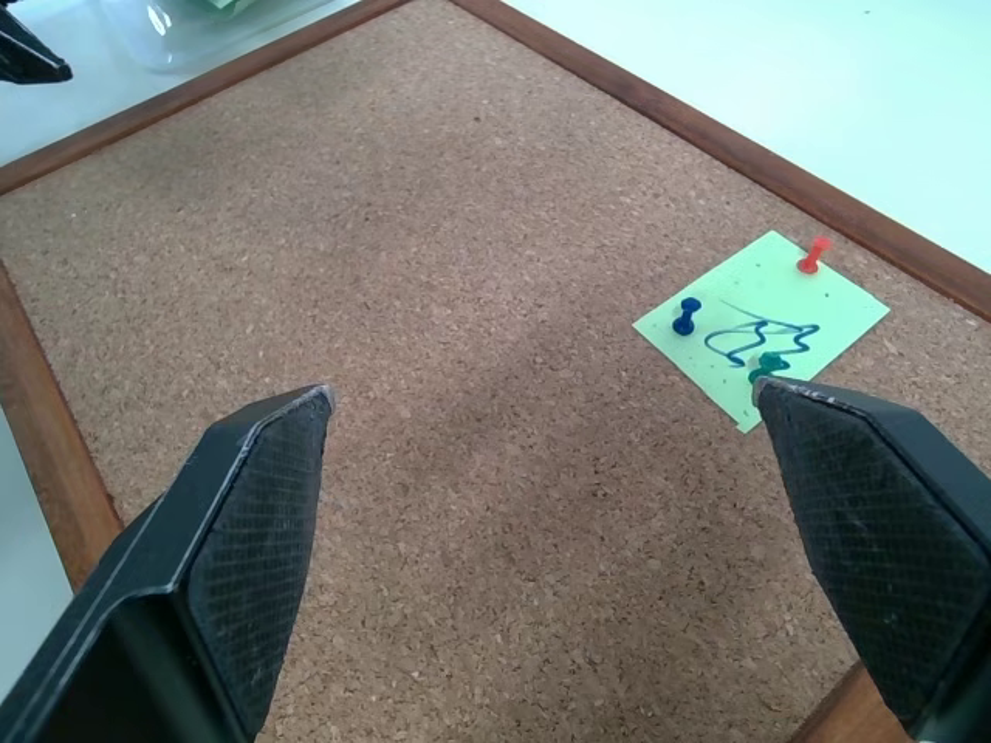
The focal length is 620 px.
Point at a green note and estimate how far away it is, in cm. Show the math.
Pixel: (762, 305)
Edges: (717, 266), (812, 376)
Apparent span = sqrt((812 - 717)**2 + (376 - 266)**2) = 145 px
True span ~ 5.3 cm
Distance = focal length * true span / apparent span = 620 * 5.3 / 145 = 22.7 cm
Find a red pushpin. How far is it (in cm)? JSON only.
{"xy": [810, 263], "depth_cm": 22.3}
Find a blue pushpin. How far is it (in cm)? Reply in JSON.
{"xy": [683, 325], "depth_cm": 21.3}
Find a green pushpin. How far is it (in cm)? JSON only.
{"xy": [771, 362], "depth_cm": 20.6}
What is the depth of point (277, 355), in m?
0.22
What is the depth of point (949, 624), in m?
0.06
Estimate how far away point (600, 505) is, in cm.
18.4
